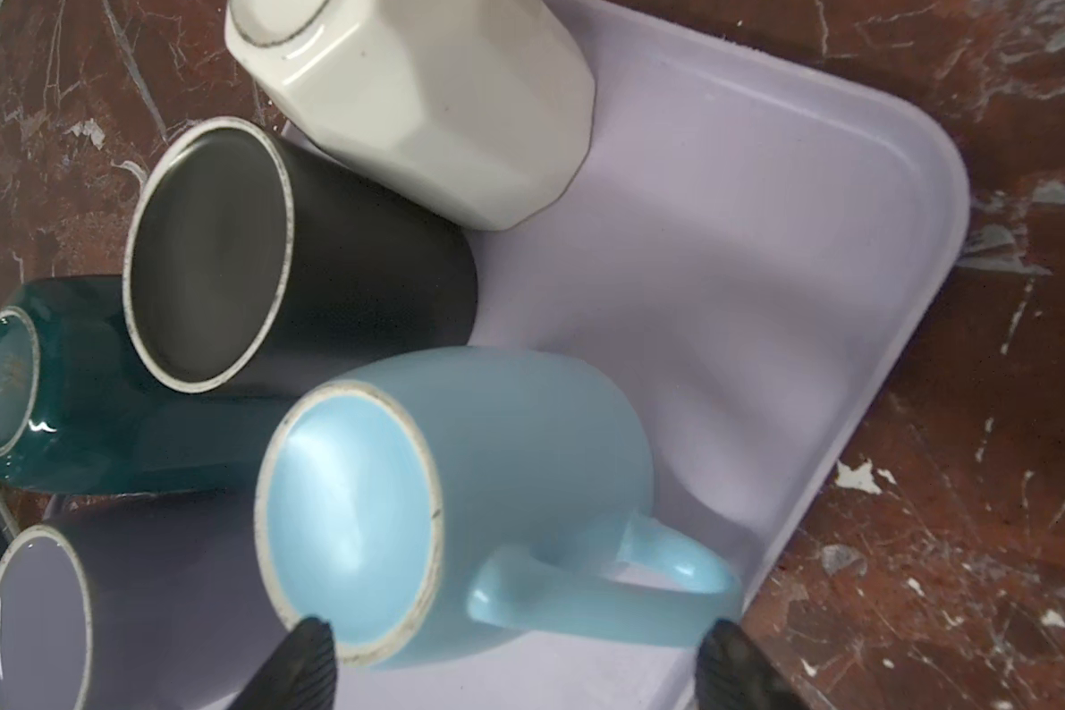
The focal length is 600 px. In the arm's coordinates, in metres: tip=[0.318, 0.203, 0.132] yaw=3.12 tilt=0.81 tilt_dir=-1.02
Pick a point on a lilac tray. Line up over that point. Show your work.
Lilac tray: at (739, 223)
Where the gripper would land: (656, 543)
Gap right in the picture ≈ 0.025 m
Gap up in the picture ≈ 0.092 m
Picture right, in the arm's axes = (cos(yaw), sin(yaw)) = (cos(3.12), sin(3.12)) = (-1.000, 0.022)
Picture up, in the arm's axes = (-sin(yaw), cos(yaw)) = (-0.022, -1.000)
Move = gap right * picture right + gap up * picture up = 0.025 * (-1.000, 0.022) + 0.092 * (-0.022, -1.000) = (-0.027, -0.091) m
Goal = tip + move = (0.318, 0.203) + (-0.027, -0.091) = (0.291, 0.112) m
Length of the move = sqrt((-0.027)^2 + (-0.091)^2) = 0.095 m
Lined up to begin with (within 0.02 m)? 0.095 >= 0.02, so no
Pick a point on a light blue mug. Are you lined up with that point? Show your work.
Light blue mug: at (459, 503)
Where the gripper would land: (656, 543)
Gap right in the picture ≈ -0.021 m
Gap up in the picture ≈ 0.017 m
Picture right, in the arm's axes = (cos(yaw), sin(yaw)) = (cos(3.12), sin(3.12)) = (-1.000, 0.022)
Picture up, in the arm's axes = (-sin(yaw), cos(yaw)) = (-0.022, -1.000)
Move = gap right * picture right + gap up * picture up = -0.021 * (-1.000, 0.022) + 0.017 * (-0.022, -1.000) = (0.021, -0.017) m
Goal = tip + move = (0.318, 0.203) + (0.021, -0.017) = (0.339, 0.186) m
Length of the move = sqrt(0.021^2 + (-0.017)^2) = 0.027 m
Lined up (within 0.02 m)? 0.027 >= 0.02, so no
